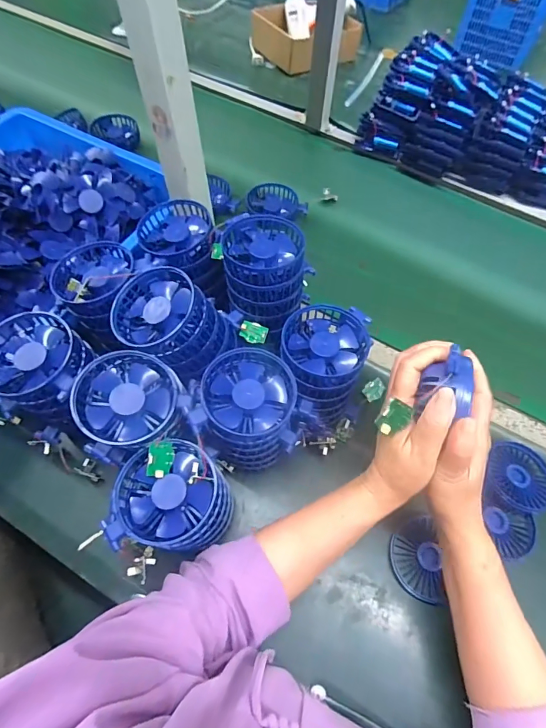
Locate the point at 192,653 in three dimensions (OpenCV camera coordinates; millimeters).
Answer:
(-53, 192, 268)

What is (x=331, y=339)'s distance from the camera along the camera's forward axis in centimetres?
41.4

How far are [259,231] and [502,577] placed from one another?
415 mm

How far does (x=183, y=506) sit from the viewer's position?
1.197 feet

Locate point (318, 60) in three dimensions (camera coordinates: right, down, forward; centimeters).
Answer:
(8.3, -54.1, 71.2)

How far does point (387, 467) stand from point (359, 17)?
111.6cm

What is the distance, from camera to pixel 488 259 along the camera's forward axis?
0.827 meters

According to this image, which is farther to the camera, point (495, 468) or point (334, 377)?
point (495, 468)

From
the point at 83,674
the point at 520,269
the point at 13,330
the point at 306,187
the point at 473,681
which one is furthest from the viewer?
the point at 306,187

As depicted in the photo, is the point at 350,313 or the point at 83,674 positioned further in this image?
the point at 350,313

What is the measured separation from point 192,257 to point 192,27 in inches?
38.12

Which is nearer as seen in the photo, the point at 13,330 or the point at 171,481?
the point at 171,481

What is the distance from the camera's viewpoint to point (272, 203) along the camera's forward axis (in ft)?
2.259

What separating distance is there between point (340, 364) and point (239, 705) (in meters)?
0.276

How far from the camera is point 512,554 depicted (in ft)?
1.401

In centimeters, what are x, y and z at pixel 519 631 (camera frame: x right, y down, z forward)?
(21.0, 22.7, 32.7)

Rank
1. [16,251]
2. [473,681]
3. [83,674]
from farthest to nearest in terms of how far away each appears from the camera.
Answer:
1. [16,251]
2. [473,681]
3. [83,674]

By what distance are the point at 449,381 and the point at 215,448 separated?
24.4cm

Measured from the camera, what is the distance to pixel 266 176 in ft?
2.825

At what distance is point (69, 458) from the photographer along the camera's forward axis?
47.0cm

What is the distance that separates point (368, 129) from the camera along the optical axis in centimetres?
78.1

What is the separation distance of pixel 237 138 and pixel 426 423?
73.2 cm

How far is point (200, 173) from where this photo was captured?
492 mm
